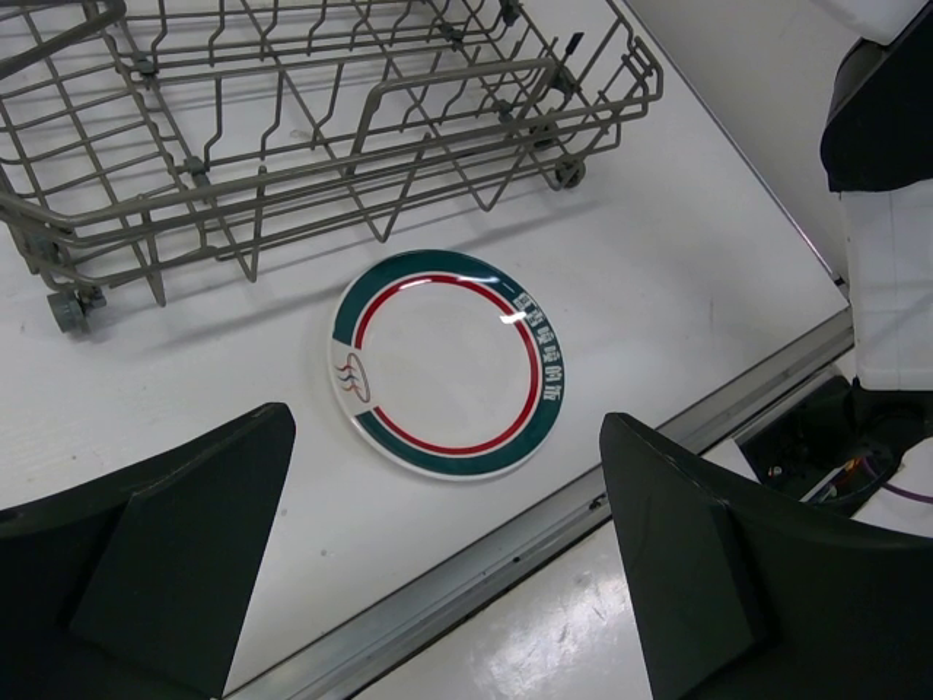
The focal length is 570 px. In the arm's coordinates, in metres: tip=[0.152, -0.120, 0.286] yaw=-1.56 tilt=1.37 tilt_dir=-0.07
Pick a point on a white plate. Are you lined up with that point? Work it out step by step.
White plate: at (448, 363)
Where the gripper would land, going straight down: (313, 555)
Error right in the picture ~ 0.090 m
Error up in the picture ~ 0.153 m
Picture right, in the arm's axes = (cos(yaw), sin(yaw)) = (cos(-1.56), sin(-1.56)) = (0.011, -1.000)
Picture up, in the arm's axes = (-sin(yaw), cos(yaw)) = (1.000, 0.011)
Move = error right * picture right + error up * picture up = 0.090 * (0.011, -1.000) + 0.153 * (1.000, 0.011) = (0.154, -0.088) m
Goal = tip + move = (0.152, -0.120) + (0.154, -0.088) = (0.306, -0.208) m
Length of the move = sqrt(0.154**2 + (-0.088)**2) = 0.177 m
Lined up (within 0.02 m)? 0.177 >= 0.02, so no
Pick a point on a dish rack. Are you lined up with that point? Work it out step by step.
Dish rack: at (180, 131)
Where the gripper would land, going straight down: (313, 555)
Error right in the picture ~ -0.149 m
Error up in the picture ~ 0.317 m
Picture right, in the arm's axes = (cos(yaw), sin(yaw)) = (cos(-1.56), sin(-1.56)) = (0.011, -1.000)
Picture up, in the arm's axes = (-sin(yaw), cos(yaw)) = (1.000, 0.011)
Move = error right * picture right + error up * picture up = -0.149 * (0.011, -1.000) + 0.317 * (1.000, 0.011) = (0.315, 0.152) m
Goal = tip + move = (0.152, -0.120) + (0.315, 0.152) = (0.467, 0.032) m
Length of the move = sqrt(0.315**2 + 0.152**2) = 0.350 m
Lined up (within 0.02 m)? 0.350 >= 0.02, so no
